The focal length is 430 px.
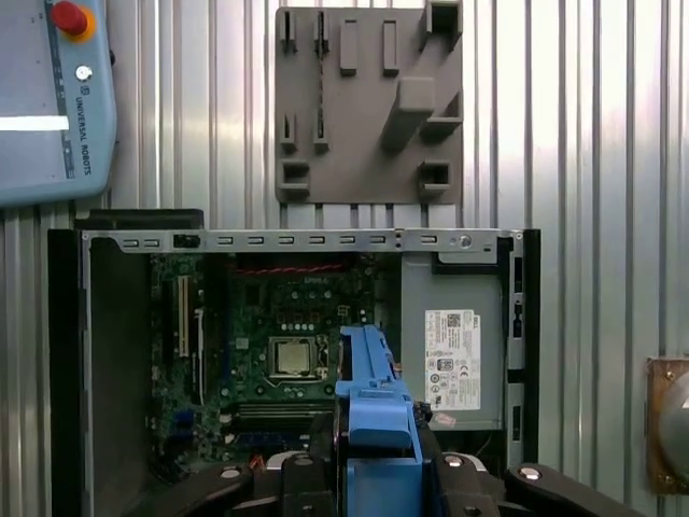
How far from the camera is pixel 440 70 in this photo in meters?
0.470

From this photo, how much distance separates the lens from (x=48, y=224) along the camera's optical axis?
47.3 cm

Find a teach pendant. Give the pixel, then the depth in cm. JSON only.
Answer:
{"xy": [54, 97], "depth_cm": 43.7}

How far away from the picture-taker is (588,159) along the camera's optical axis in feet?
1.586

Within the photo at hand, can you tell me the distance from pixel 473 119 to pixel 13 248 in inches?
21.21

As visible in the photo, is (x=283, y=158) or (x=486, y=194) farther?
(x=486, y=194)

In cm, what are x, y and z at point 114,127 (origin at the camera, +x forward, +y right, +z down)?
(43.9, -24.0, -14.1)

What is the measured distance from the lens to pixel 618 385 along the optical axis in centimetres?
49.0

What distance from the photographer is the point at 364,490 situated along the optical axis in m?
0.116

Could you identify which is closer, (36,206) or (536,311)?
(536,311)

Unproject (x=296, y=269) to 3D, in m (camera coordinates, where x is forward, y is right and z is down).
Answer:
(0.318, -0.036, 0.005)

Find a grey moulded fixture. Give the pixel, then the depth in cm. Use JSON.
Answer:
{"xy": [366, 102], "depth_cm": 46.8}

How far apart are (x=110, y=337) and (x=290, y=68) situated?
32.8 centimetres

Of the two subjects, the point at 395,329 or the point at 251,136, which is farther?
the point at 251,136

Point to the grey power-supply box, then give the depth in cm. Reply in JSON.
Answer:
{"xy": [452, 357], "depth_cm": 32.7}

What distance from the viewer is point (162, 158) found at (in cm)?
47.2

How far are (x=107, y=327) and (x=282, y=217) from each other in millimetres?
210

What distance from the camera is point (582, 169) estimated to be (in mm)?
484

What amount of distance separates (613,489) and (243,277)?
0.492 metres

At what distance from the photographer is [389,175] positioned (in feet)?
1.554
